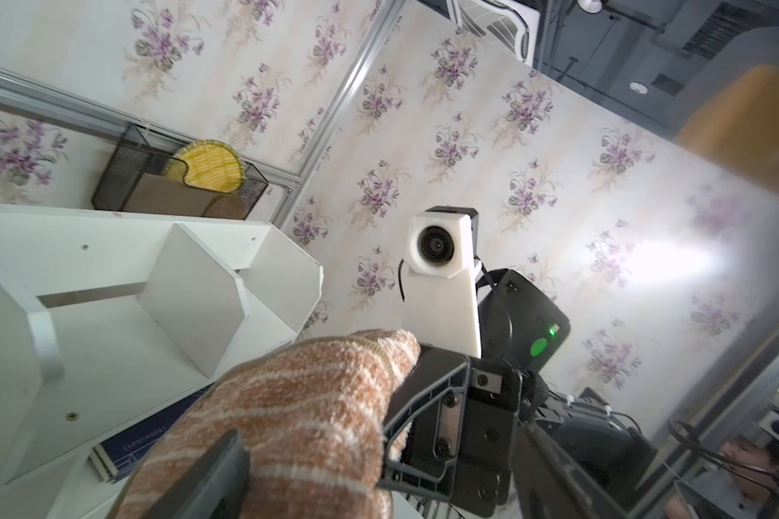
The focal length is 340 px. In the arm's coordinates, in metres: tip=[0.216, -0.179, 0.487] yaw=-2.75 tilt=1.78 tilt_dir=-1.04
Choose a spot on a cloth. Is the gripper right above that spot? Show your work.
Cloth: at (304, 424)
Spot straight below the gripper: (364, 468)
Error right in the image: about -0.020 m
Error up in the image: about 0.006 m
Image right, in the arm's axes = (cos(yaw), sin(yaw)) = (cos(-2.75), sin(-2.75)) = (-0.924, -0.382)
Image up, in the arm's axes = (-sin(yaw), cos(yaw)) = (0.382, -0.924)
Move = error right * image right + error up * image up = -0.020 * (-0.924, -0.382) + 0.006 * (0.382, -0.924) = (0.021, 0.002) m
Target = tip + move = (0.216, -0.179) + (0.021, 0.002) = (0.237, -0.177) m
Distance to move = sqrt(0.021^2 + 0.002^2) = 0.021 m
Lined up (within 0.02 m)? 0.021 >= 0.02, so no
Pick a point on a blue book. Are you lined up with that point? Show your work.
Blue book: at (133, 444)
Spot straight below the gripper: (364, 468)
Error right in the image: about -0.110 m
Error up in the image: about 0.231 m
Image right, in the arm's axes = (cos(yaw), sin(yaw)) = (cos(-2.75), sin(-2.75)) = (-0.924, -0.382)
Image up, in the arm's axes = (-sin(yaw), cos(yaw)) = (0.382, -0.924)
Move = error right * image right + error up * image up = -0.110 * (-0.924, -0.382) + 0.231 * (0.382, -0.924) = (0.190, -0.171) m
Target = tip + move = (0.216, -0.179) + (0.190, -0.171) = (0.406, -0.350) m
Distance to move = sqrt(0.190^2 + (-0.171)^2) = 0.256 m
Lined up (within 0.02 m)? 0.256 >= 0.02, so no
